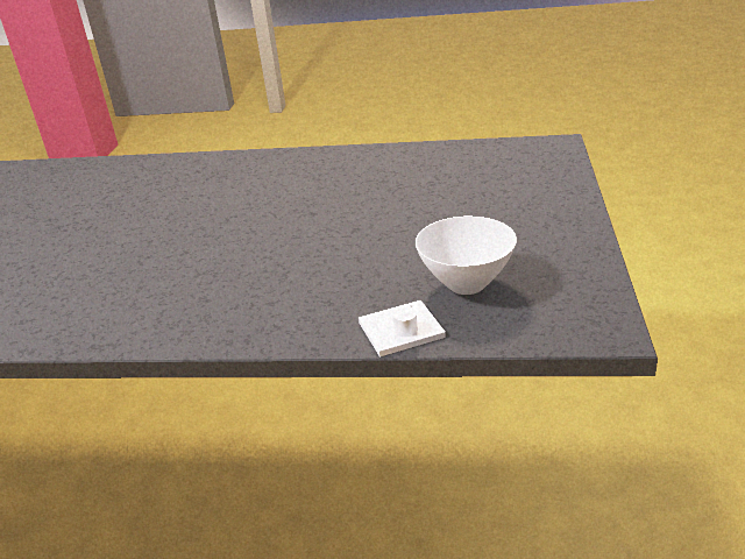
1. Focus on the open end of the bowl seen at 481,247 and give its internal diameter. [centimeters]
13.1 cm
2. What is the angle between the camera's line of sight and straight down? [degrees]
58°
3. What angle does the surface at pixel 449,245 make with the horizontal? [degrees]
59°
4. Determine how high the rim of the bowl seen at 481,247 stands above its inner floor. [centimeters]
6.9 cm
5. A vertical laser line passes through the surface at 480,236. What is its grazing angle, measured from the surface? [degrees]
28°
